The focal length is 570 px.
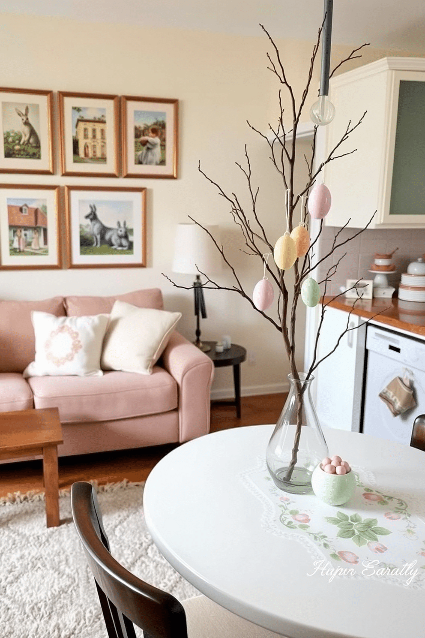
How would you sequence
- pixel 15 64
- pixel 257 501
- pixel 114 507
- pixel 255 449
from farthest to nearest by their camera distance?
pixel 15 64
pixel 114 507
pixel 255 449
pixel 257 501

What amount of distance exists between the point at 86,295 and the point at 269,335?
1.42 metres

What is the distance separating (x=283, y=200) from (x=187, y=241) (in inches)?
39.4

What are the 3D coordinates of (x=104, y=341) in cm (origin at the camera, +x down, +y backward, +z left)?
(14, -339, 64)

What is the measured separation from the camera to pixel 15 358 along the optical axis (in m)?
3.41

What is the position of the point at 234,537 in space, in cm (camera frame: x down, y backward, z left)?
(46, -121, -5)

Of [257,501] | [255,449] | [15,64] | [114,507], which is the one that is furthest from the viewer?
[15,64]

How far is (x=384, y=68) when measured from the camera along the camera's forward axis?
3027mm

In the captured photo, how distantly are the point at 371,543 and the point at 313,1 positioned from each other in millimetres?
3004

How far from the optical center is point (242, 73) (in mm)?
3922

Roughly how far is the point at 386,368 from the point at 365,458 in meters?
1.52

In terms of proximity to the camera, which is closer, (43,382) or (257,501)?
(257,501)

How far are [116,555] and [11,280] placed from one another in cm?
203

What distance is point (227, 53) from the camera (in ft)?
12.7

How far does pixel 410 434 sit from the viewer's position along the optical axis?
283 cm

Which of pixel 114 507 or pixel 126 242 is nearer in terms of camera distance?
pixel 114 507

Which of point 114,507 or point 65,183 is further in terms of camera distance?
point 65,183

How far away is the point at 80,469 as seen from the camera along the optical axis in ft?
10.4

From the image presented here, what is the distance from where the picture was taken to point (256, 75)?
13.0ft

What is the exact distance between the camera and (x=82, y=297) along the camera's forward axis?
3.66 metres

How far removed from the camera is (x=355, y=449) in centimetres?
163

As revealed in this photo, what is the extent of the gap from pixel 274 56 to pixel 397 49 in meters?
0.85

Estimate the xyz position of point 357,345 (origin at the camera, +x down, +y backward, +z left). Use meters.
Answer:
(0.15, -3.20, -0.82)
